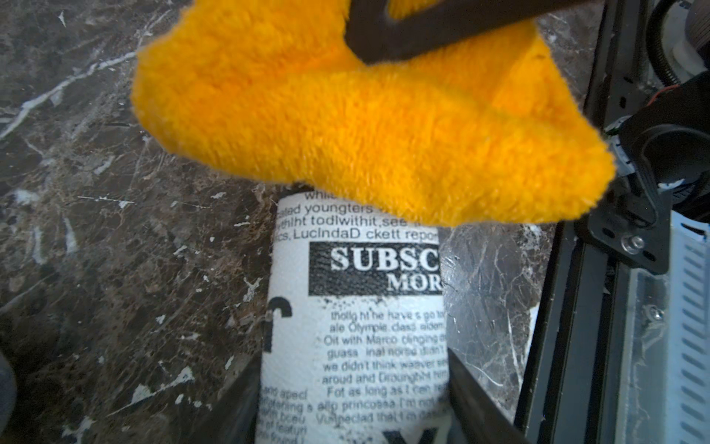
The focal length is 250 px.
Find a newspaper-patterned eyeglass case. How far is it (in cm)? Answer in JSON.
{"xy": [357, 326], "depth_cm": 7.4}
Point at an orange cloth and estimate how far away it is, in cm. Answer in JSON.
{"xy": [365, 115], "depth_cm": 7.3}
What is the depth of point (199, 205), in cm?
17.4
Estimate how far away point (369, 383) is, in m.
0.07
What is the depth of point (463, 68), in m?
0.08
